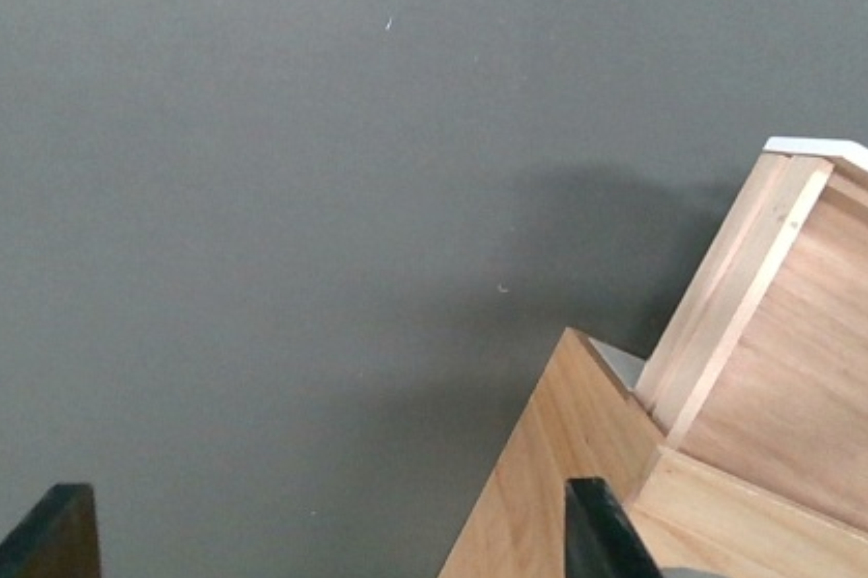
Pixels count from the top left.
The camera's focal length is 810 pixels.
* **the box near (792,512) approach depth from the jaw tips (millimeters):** 221
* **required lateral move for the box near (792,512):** right
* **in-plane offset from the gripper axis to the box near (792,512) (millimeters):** right 210, down 96
